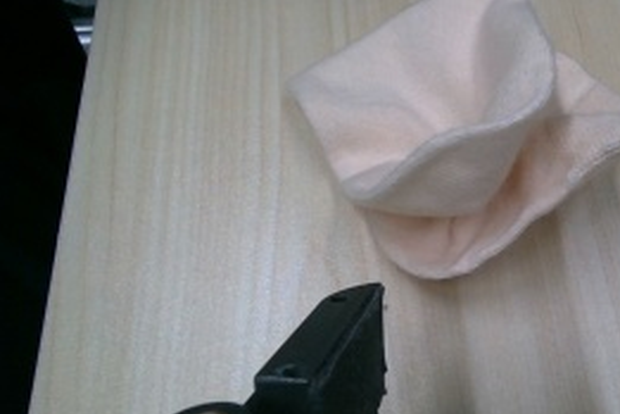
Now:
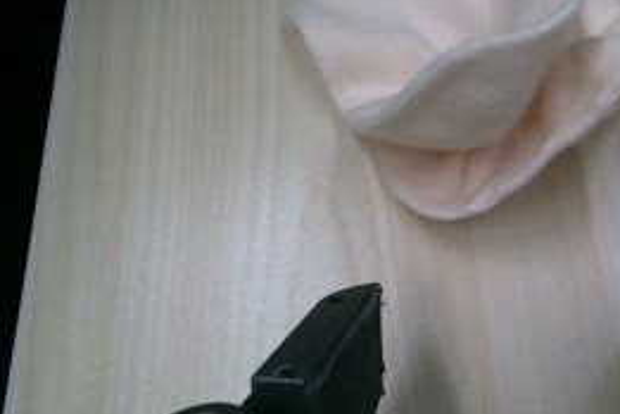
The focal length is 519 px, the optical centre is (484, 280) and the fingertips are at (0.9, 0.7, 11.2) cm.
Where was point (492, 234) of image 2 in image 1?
[477, 290]
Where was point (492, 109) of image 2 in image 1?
[474, 185]
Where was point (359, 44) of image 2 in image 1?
[354, 117]
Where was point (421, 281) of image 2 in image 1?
[412, 335]
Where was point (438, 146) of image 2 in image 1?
[426, 214]
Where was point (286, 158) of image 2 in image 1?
[286, 220]
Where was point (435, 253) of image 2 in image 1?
[425, 308]
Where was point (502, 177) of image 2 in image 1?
[484, 240]
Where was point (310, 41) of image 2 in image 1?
[309, 115]
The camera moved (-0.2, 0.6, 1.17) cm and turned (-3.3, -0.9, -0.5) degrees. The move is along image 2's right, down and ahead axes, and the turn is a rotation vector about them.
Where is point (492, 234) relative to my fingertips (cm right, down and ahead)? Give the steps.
Match in image 1: (477, 290)
Lens distortion: small
Corrected for the turn = (477, 290) rotated by (3.3, 0.9, 0.5) degrees = (485, 260)
Parallax in y = 260 − 234 = 26 px
Pixels from centre = 260 − 280 = -20 px
Depth = (focal length × move down − pixels from centre × move ahead) ÷ parallax = (519 × 0.6 − (-20) × 1.17) ÷ 26 = (311.4 − (-23.4)) ÷ 26 = 334.8 ÷ 26 = 12.9 cm
Right of the camera = (x − centre x) × depth ÷ focal length = (492 − 484) × 12.9 ÷ 519 = 0.2 cm
Down from the camera = (y − centre y) × depth ÷ focal length = (234 − 280) × 12.9 ÷ 519 = -1.1 cm
Offset = (right, down, depth) − fingertips = (0.2, -1.1, 12.9) − (0.9, 0.7, 11.2) = (-0.7, -1.8, 1.7) cm
Is that point where the fingertips would close? no
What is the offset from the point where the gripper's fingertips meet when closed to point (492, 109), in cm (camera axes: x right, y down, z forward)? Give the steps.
Match in image 1: (474, 185)
Lens distortion: small
Corrected for the turn = (474, 185) rotated by (3.3, 0.9, 0.5) degrees = (483, 154)
Parallax in y = 154 − 109 = 45 px
Pixels from centre = 154 − 280 = -126 px
Depth = (focal length × move down − pixels from centre × move ahead) ÷ parallax = (519 × 0.6 − (-126) × 1.17) ÷ 45 = (311.4 − (-147.42)) ÷ 45 = 458.82 ÷ 45 = 10.2 cm
Right of the camera = (x − centre x) × depth ÷ focal length = (492 − 484) × 10.2 ÷ 519 = 0.2 cm
Down from the camera = (y − centre y) × depth ÷ focal length = (109 − 280) × 10.2 ÷ 519 = -3.4 cm
Offset = (right, down, depth) − fingertips = (0.2, -3.4, 10.2) − (0.9, 0.7, 11.2) = (-0.7, -4.1, -1.0) cm
Is that point where the fingertips would close? no
